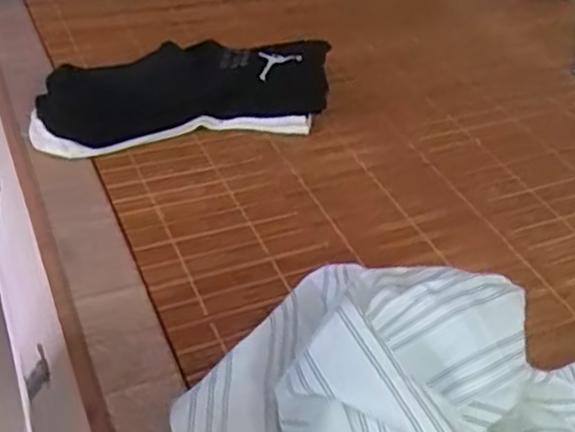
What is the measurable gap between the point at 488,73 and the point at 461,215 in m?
0.27

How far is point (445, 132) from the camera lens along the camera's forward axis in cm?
68.0

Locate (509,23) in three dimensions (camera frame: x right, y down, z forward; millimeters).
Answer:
(281, -243, 889)

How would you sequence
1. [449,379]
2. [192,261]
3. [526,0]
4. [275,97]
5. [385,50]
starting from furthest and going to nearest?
[526,0], [385,50], [275,97], [192,261], [449,379]

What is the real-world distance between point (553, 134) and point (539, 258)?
19.7 centimetres

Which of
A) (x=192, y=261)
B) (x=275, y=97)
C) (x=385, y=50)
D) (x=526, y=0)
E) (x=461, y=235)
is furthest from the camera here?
(x=526, y=0)

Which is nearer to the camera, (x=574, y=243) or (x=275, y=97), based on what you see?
(x=574, y=243)

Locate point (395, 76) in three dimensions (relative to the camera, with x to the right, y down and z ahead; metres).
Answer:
(0.119, -0.153, 0.773)

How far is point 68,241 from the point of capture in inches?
20.18

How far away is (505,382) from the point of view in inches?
13.33

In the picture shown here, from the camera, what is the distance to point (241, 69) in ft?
2.18

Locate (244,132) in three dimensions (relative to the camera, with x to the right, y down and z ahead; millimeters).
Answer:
(-40, -77, 650)

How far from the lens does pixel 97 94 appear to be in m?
0.60

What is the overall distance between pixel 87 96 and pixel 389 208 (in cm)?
27.2

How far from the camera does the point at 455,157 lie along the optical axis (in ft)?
2.12

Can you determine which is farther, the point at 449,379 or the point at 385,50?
the point at 385,50

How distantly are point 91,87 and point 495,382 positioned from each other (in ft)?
1.39

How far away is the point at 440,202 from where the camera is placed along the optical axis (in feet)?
1.96

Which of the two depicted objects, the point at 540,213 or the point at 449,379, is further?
the point at 540,213

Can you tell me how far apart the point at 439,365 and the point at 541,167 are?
373 mm

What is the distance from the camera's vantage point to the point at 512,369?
0.34m

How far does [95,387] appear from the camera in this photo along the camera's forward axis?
0.42 metres

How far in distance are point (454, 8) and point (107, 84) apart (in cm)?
51.6
